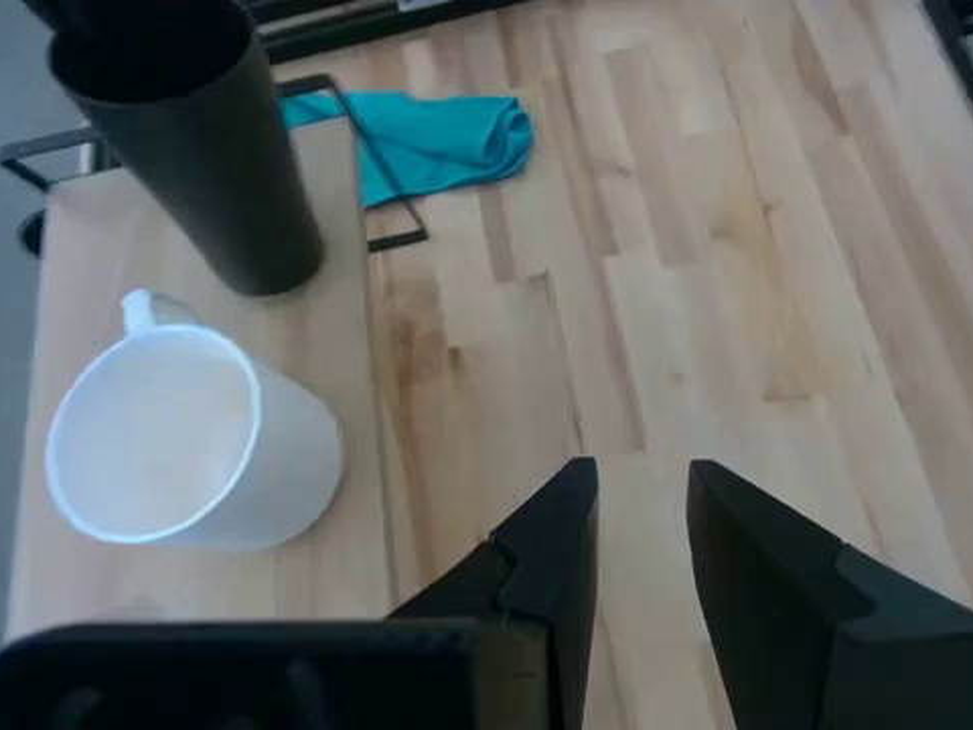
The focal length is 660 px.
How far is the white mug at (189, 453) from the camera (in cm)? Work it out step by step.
True size ≈ 11.1 cm
Edges: (75, 383), (306, 526)
Size in pixels = √((306 − 75)² + (526 − 383)²) = 272 px
Distance = focal length × true size ÷ size in pixels = 660 × 11.1 ÷ 272 = 26.9 cm
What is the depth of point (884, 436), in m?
0.46
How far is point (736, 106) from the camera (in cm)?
55.3
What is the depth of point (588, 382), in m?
0.49
